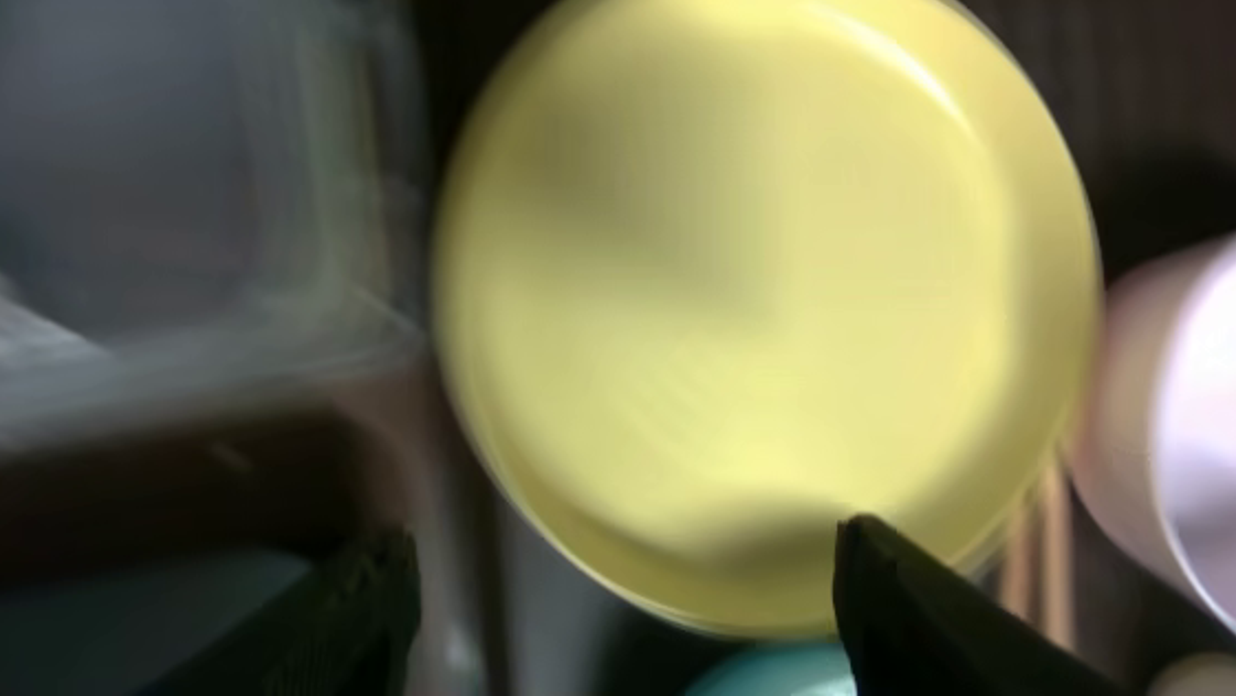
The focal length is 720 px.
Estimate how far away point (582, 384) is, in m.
0.20
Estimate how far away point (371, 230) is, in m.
0.19
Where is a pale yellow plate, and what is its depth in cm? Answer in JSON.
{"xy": [770, 274], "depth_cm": 21.2}
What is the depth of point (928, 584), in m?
0.07
